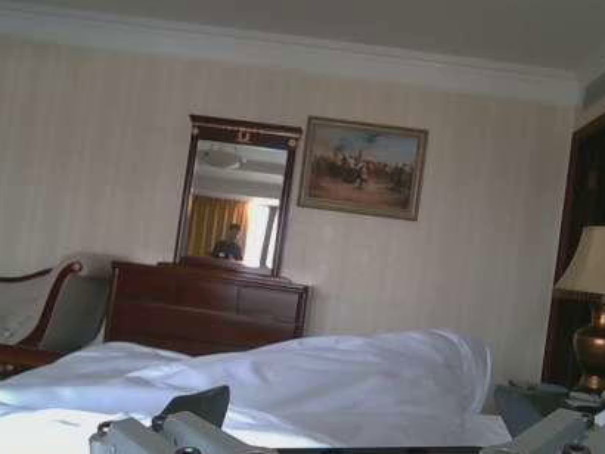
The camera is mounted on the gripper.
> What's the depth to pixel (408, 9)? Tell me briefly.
10.8 ft from the camera.
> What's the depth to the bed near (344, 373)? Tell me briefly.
3.2 ft from the camera.
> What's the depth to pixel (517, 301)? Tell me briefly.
12.1 ft from the camera.
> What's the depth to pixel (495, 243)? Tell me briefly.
12.2 ft from the camera.
